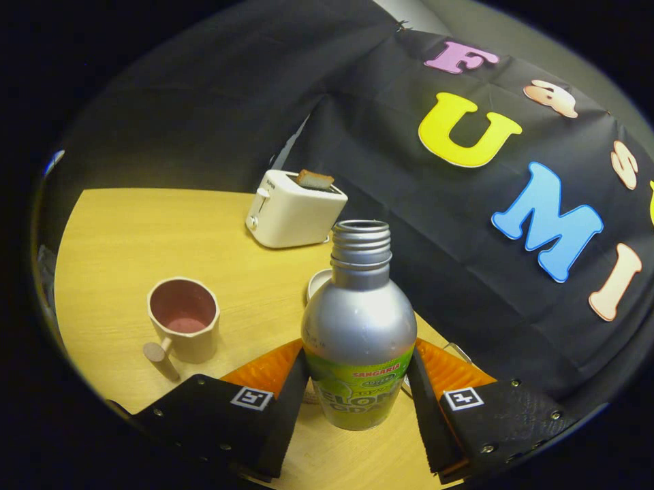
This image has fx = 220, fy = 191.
[request] Camera-wise, the uncapped silver bottle at (359, 327) or the spot at pixel (203, 295), which is closer?
[reply] uncapped silver bottle at (359, 327)
[request] How far into the scene is the white toaster at (292, 211), counting from the camera? Use centimetres. No need to be exact. Leave out the unit.
[reply] 48
[request] How far does the white toaster at (292, 211) sit from the pink-lined cup at (182, 320)? Use centimetres. No need to be exact. Leave out the unit.
[reply] 33
[request] How far is the spot at pixel (192, 224) from me, looking through this camera? Use centimetres. No need to be exact. Leave out the unit.
[reply] 48
[request] From the camera, how far is the spot at pixel (535, 254)? Use centimetres. No need to be exact. Leave out the unit.
[reply] 43
[request] Depth to the pink-lined cup at (182, 320), please. Use centimetres. No need to be exact. Leave out the unit.
[reply] 24
[request] Of the spot at pixel (313, 103) and the spot at pixel (499, 134), is the latter farther from the camera? True or false?
[reply] false
[request] Find the distance between the spot at pixel (312, 120) and the camera. Use centimetres. No need to be exact. Leave out the unit.
[reply] 96
